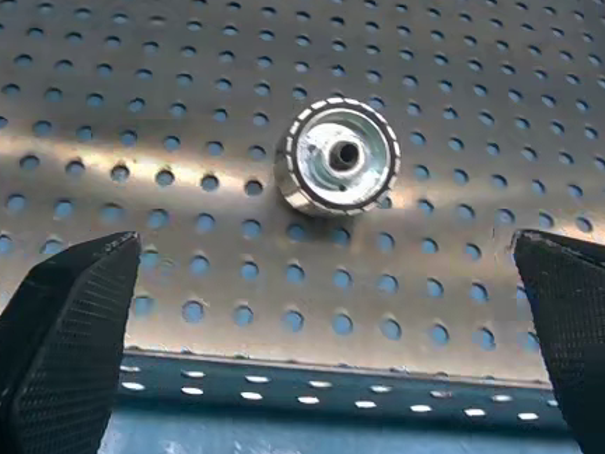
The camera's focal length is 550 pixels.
- Does the surface at column 395, row 168 fall at a range of less than 37 cm from the camera?
(a) No
(b) Yes
- b
- What's the spatial distance between the surface at column 434, row 81 and the surface at column 165, row 108?
(a) 24.4 cm
(b) 12.5 cm
- b
- Find the depth of the surface at column 228, row 278.
(a) 18.7 cm
(b) 28.7 cm
(c) 44.3 cm
- a
- What distance separates the surface at column 395, row 168 from the surface at column 587, row 175?
(a) 7.8 cm
(b) 23.3 cm
(c) 11.3 cm
(d) 16.2 cm
- c
